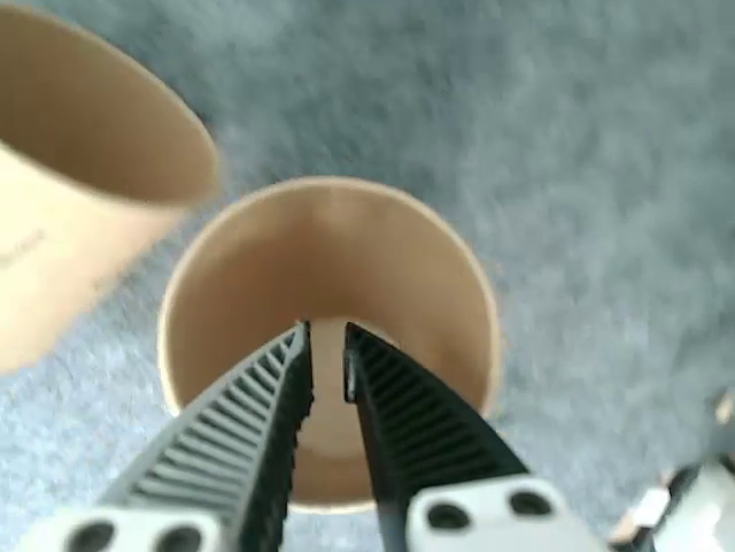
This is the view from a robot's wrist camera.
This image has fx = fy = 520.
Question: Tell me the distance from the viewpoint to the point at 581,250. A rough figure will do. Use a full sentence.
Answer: In camera coordinates, the point at 581,250 has a depth of 20cm.

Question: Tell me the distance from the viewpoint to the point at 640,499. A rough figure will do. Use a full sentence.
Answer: In camera coordinates, the point at 640,499 has a depth of 23cm.

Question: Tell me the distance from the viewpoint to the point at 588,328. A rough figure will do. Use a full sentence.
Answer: In camera coordinates, the point at 588,328 has a depth of 21cm.

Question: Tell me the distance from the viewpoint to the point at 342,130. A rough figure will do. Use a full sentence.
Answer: In camera coordinates, the point at 342,130 has a depth of 19cm.

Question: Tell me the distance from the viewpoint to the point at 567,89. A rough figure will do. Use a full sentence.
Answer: In camera coordinates, the point at 567,89 has a depth of 18cm.

